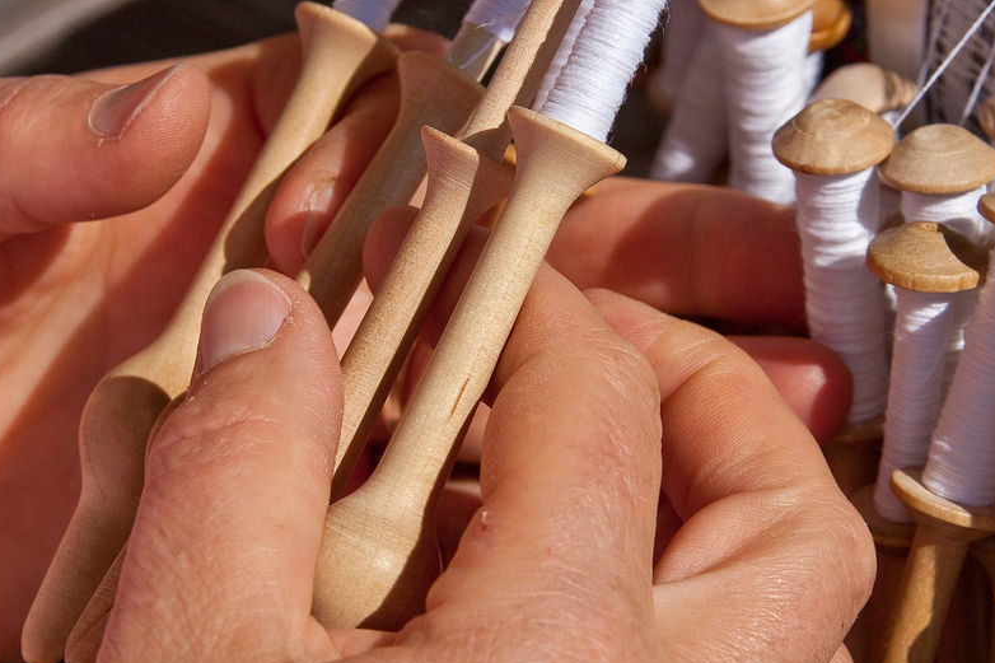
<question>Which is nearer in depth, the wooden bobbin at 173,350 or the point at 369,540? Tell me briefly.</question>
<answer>The point at 369,540.</answer>
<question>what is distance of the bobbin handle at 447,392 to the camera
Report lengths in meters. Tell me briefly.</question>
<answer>About 0.259 meters.</answer>
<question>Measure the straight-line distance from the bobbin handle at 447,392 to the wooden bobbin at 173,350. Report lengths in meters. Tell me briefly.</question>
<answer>roughly 0.051 meters</answer>
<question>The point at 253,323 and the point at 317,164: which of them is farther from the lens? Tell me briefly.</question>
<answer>It's the point at 317,164.</answer>
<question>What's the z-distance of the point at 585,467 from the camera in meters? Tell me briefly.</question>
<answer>Its depth is about 0.244 meters.</answer>
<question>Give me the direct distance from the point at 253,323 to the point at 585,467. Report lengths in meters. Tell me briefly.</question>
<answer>I get 0.042 meters.</answer>
